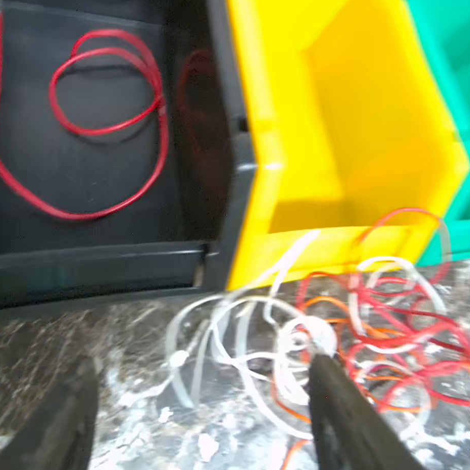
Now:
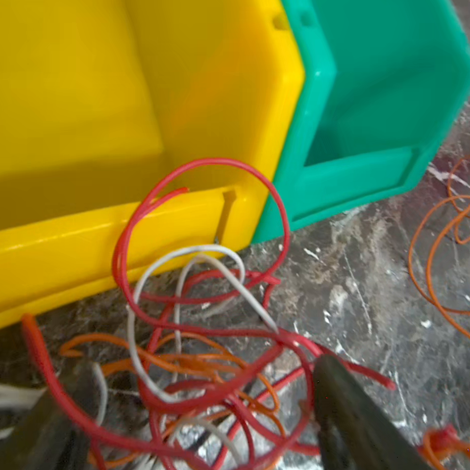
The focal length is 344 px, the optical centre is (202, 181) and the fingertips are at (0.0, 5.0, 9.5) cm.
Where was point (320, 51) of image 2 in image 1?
out of view
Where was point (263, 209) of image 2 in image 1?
[426, 244]
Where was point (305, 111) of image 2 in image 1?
[466, 187]
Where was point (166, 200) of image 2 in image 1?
[375, 228]
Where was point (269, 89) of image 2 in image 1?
[446, 173]
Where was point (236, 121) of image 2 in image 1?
[412, 187]
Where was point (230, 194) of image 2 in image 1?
[409, 231]
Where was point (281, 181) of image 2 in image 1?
[443, 228]
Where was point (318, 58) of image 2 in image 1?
out of view
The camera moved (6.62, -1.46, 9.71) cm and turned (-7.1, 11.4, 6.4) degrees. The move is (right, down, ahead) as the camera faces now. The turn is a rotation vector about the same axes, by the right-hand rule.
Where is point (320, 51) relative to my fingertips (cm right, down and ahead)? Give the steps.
Match in image 1: out of view, so can't triangulate
Estimated depth: about 10.1 cm
Right of the camera: about 3.5 cm
Down from the camera: about -3.6 cm
From the fingertips = (right, down, depth) - fingertips = (3.5, -3.6, 10.1) - (0.0, 5.0, 9.5) = (3.5, -8.6, 0.6) cm
Between the fingers? no
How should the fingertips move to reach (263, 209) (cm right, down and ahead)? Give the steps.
Match in image 1: (426, 244)
Lens distortion: small
Without the rotation = (426, 244) rotated by (7.1, -11.4, -6.4) degrees = (340, 178)
Parallax in x = 340 - 263 = 77 px
Pixels from centre = 340 - 202 = 138 px
Depth = (focal length * move right - pixels from centre * move ahead) / parallax = (344 * 6.62 - 138 * 9.71) / 77 = (2277.28 - 1339.98) / 77 = 937.3 / 77 = 12.2 cm
Right of the camera = (x - centre x) * depth / focal length = (263 - 202) * 12.2 / 344 = 2.2 cm
Down from the camera = (y - centre y) * depth / focal length = (209 - 181) * 12.2 / 344 = 1.0 cm
From the fingertips = (right, down, depth) - fingertips = (2.2, 1.0, 12.2) - (0.0, 5.0, 9.5) = (2.2, -4.0, 2.7) cm
Between the fingers? no
